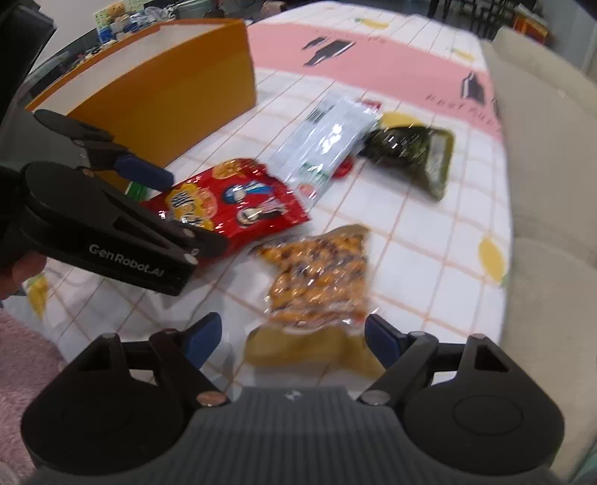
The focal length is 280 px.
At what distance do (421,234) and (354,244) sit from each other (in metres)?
0.067

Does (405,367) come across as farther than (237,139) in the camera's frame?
No

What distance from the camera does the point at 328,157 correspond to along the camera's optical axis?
229 millimetres

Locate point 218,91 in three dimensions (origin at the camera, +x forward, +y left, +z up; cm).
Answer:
(25.2, 8.1, 16.9)

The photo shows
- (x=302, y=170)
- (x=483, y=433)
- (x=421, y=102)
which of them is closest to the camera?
(x=483, y=433)

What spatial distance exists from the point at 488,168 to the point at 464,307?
17.3 cm

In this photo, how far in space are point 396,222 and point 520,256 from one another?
15.1 cm

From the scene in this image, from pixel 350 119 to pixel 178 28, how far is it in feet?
0.961

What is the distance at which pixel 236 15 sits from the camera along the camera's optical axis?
6.116ft

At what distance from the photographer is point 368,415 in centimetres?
4.9

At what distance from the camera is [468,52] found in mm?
461

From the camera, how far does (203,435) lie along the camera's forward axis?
0.140 feet

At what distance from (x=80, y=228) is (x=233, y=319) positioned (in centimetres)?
12.4

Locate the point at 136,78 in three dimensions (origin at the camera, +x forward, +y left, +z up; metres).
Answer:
(0.174, 0.134, 0.146)

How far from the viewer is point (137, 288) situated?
0.648 feet

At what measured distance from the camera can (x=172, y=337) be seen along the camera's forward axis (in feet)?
0.291

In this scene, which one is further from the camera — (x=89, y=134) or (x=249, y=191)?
(x=249, y=191)

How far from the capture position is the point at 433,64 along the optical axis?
38.5 cm

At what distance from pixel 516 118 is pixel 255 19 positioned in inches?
94.31

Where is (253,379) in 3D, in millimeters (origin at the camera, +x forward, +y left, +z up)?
(163, 26, -81)

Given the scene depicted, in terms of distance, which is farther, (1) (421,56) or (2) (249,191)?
(1) (421,56)

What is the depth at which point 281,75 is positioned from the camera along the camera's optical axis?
35.3 cm

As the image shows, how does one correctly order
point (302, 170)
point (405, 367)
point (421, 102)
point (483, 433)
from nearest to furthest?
point (483, 433)
point (405, 367)
point (302, 170)
point (421, 102)
